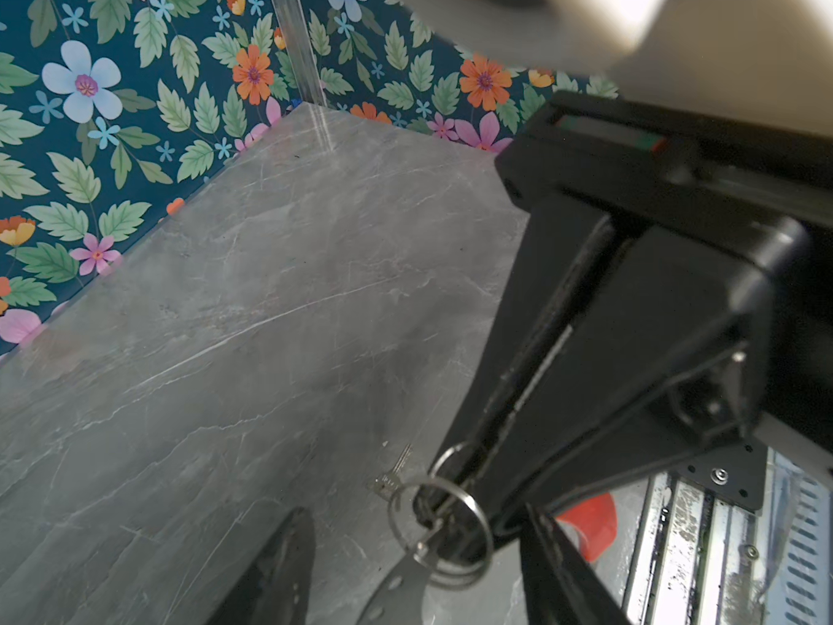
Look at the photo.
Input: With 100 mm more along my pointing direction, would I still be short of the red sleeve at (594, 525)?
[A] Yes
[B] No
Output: [B]
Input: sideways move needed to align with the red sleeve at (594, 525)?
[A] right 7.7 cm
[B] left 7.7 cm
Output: [A]
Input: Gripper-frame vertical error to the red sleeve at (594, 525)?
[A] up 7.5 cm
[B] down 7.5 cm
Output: [B]
